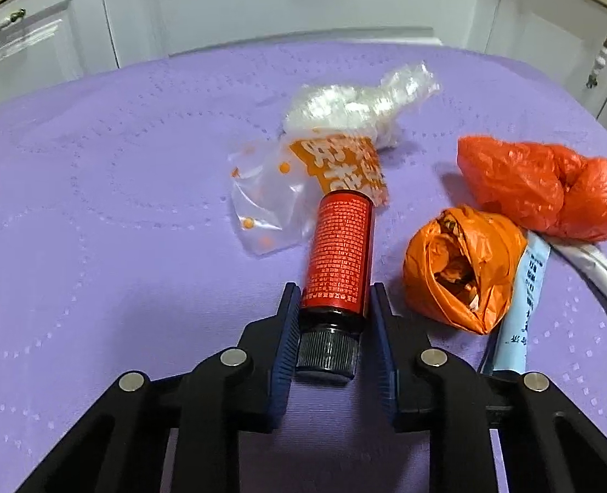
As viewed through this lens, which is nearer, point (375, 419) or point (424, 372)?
point (424, 372)

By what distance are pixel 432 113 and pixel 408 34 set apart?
1.914 ft

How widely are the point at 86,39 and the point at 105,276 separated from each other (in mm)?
526

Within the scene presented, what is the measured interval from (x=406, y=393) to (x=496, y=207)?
0.365ft

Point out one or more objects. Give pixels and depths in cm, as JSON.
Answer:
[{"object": "orange bag", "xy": [460, 268], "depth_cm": 11.1}, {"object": "tabletop", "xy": [60, 241], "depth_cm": 14.9}, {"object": "red bottle", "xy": [339, 265], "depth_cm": 11.6}]

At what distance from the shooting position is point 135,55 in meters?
0.48

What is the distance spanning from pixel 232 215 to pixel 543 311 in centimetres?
15.5

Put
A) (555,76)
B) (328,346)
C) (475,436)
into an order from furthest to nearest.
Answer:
(555,76) > (328,346) > (475,436)

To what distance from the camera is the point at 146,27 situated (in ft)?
1.47

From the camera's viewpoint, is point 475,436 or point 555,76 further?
point 555,76

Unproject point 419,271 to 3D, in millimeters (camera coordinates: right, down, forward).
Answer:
(39, 9, 109)

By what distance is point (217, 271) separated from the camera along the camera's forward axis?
142mm

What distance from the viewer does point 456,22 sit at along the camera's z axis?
2.057 ft

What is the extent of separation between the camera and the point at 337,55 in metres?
0.26

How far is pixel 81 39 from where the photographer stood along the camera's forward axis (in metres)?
0.40

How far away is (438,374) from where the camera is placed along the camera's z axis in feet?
0.23

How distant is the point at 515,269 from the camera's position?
0.361ft

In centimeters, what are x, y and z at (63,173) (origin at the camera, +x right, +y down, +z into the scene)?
(-16.0, -4.2, 17.9)
